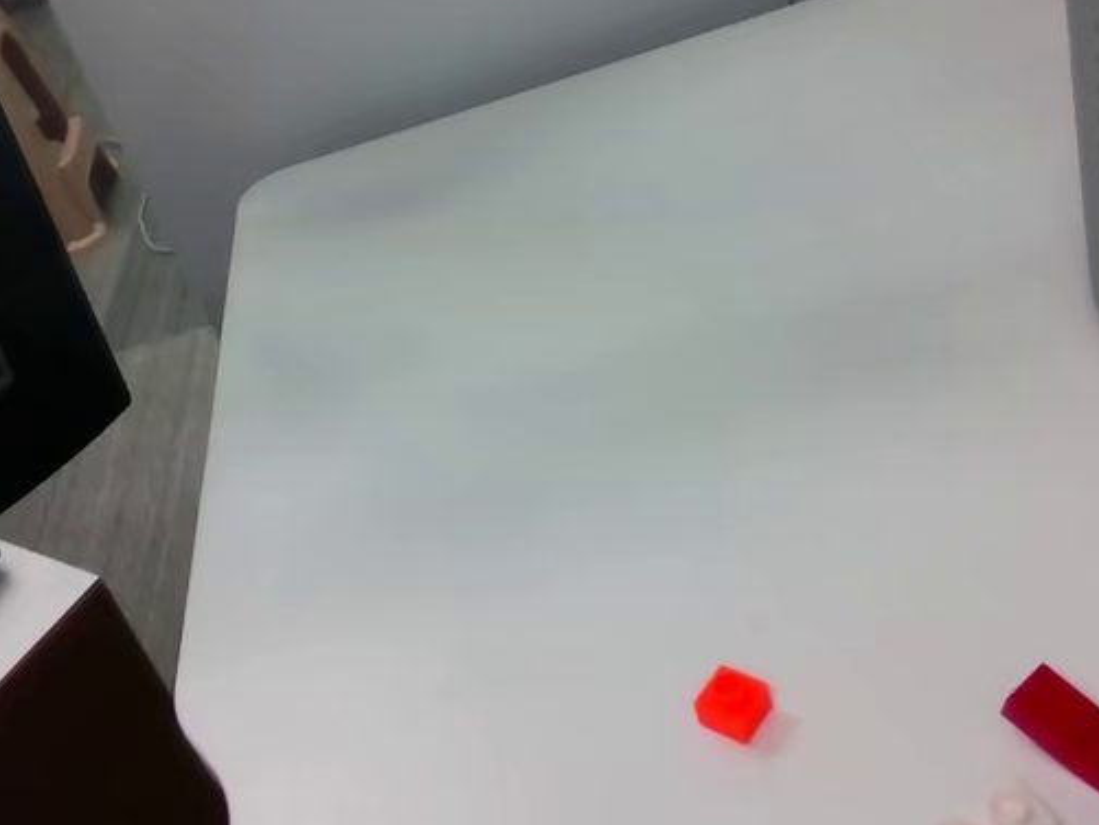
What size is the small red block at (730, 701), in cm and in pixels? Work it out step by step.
Real size ≈ 1.8 cm
Edges: (704, 689), (763, 718)
Apparent size = √((763 - 704)² + (718 - 689)²) = 66 px
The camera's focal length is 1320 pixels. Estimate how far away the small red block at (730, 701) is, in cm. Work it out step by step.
Distance = focal length · real size / apparent size = 1320 · 1.8 / 66 = 36.0 cm
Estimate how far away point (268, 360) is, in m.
0.597
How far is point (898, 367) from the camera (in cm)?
47.0
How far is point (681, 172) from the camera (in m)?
0.619
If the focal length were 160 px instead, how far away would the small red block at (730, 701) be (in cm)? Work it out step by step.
Distance = focal length · real size / apparent size = 160 · 1.8 / 66 = 4.4 cm
